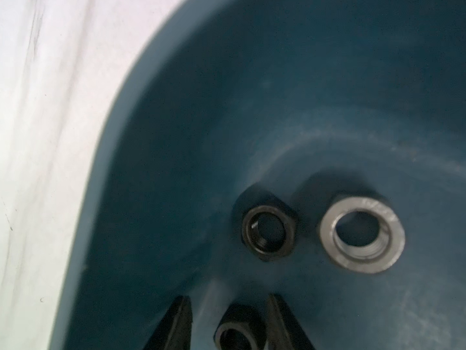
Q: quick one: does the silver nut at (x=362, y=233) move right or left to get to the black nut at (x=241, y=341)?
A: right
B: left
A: B
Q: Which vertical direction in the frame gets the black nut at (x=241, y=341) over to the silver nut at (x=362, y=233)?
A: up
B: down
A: A
